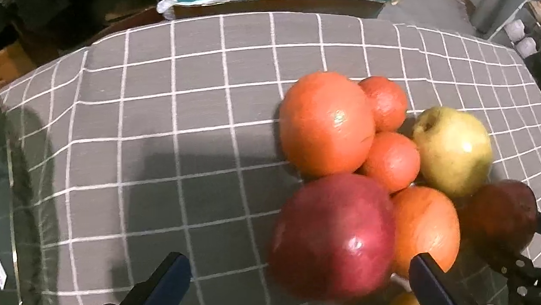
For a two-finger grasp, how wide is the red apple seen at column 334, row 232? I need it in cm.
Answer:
roughly 5.9 centimeters
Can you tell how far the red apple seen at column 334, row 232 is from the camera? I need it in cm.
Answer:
roughly 11.0 centimeters
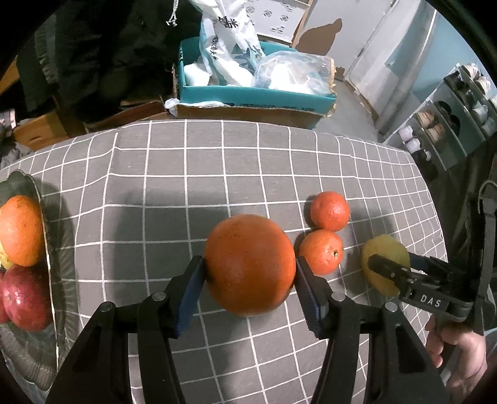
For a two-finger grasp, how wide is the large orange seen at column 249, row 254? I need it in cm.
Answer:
roughly 4.8 centimeters
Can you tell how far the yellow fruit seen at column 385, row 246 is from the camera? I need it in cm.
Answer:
roughly 17.9 centimeters
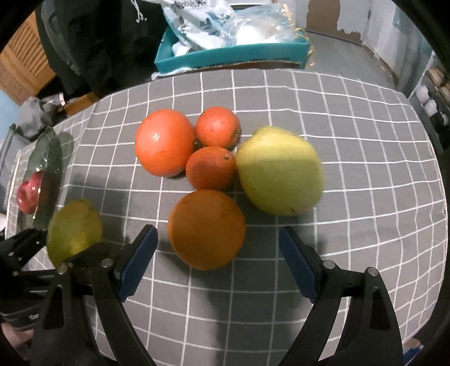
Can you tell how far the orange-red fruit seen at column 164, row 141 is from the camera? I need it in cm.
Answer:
roughly 13.8 centimeters
